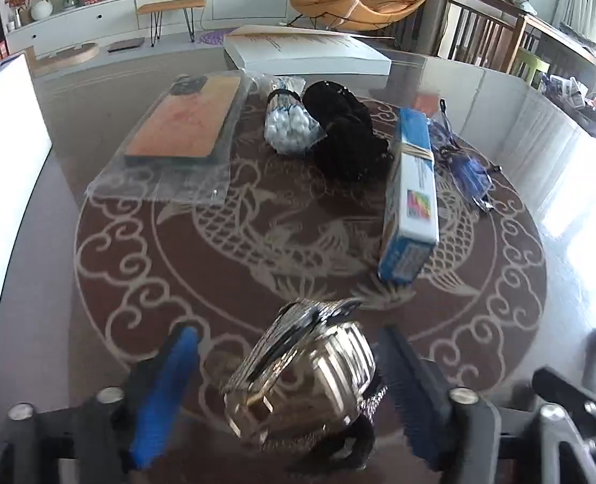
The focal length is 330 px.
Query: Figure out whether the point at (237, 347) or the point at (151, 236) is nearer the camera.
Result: point at (237, 347)
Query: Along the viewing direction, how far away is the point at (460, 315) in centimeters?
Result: 17.1
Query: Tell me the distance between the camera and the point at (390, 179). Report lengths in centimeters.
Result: 21.6
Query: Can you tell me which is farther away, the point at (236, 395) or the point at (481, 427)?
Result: point at (236, 395)
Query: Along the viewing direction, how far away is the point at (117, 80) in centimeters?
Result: 34.1
